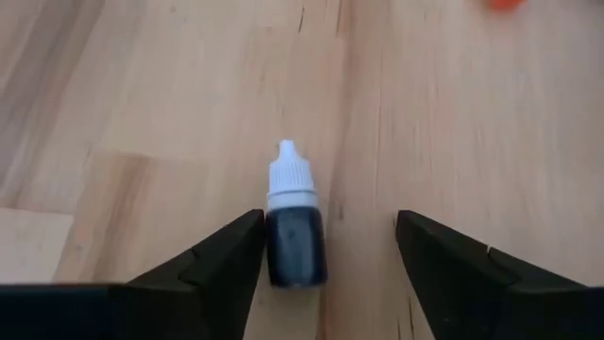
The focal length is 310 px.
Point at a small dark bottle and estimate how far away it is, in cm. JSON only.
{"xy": [294, 225], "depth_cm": 8.8}
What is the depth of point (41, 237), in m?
0.100
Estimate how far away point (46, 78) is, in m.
0.116
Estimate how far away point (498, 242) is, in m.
0.102
